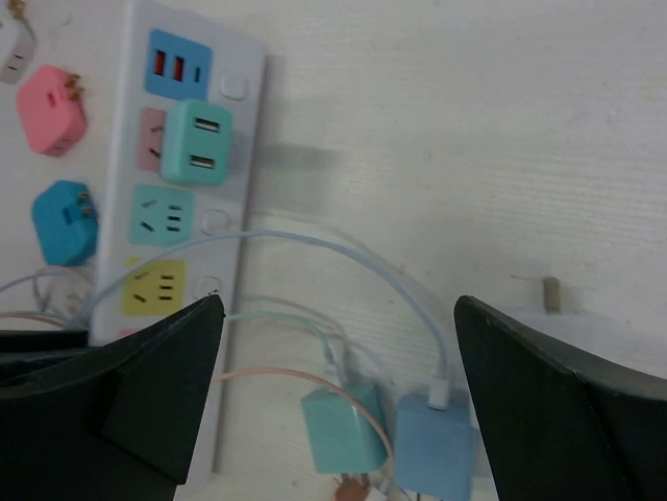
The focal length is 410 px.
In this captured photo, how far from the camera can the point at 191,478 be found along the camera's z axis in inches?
11.31

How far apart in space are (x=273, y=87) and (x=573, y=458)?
25.9cm

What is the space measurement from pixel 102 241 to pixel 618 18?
0.923 feet

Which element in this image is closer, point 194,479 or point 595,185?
point 595,185

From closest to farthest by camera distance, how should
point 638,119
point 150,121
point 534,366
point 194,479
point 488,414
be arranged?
point 534,366 < point 488,414 < point 638,119 < point 150,121 < point 194,479

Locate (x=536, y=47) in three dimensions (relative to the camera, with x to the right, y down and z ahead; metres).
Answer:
(0.099, -0.107, 0.207)

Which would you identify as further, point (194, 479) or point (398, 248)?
point (194, 479)

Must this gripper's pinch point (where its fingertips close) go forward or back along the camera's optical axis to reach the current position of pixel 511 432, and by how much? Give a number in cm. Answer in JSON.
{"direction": "back", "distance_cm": 4.9}

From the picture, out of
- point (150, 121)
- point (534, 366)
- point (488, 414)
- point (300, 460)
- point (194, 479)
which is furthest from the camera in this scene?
point (194, 479)

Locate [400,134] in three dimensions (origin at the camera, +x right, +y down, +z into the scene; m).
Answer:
(0.034, -0.071, 0.235)

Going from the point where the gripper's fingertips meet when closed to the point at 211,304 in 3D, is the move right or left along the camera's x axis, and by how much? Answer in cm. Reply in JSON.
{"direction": "left", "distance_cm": 4.3}

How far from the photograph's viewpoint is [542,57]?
20.6 centimetres

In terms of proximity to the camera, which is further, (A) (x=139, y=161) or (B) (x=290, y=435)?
(B) (x=290, y=435)

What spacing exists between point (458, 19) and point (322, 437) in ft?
0.80

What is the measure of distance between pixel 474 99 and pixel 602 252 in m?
0.10

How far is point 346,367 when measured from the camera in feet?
0.83

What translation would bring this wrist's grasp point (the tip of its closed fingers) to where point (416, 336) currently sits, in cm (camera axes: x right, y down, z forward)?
(4.4, 2.8, 8.5)

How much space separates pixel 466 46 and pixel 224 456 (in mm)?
307

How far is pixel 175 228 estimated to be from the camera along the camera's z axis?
238 mm

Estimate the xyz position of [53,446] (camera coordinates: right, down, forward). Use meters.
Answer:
(-0.045, 0.029, 0.063)

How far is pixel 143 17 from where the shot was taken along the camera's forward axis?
20.7 centimetres

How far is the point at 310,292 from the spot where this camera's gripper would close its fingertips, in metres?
0.11

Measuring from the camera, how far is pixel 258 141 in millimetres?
273

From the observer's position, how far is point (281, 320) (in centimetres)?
27.0

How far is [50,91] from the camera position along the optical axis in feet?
1.09

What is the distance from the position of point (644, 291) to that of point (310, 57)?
22.5 centimetres

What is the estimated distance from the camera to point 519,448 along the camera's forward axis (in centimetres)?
9.6
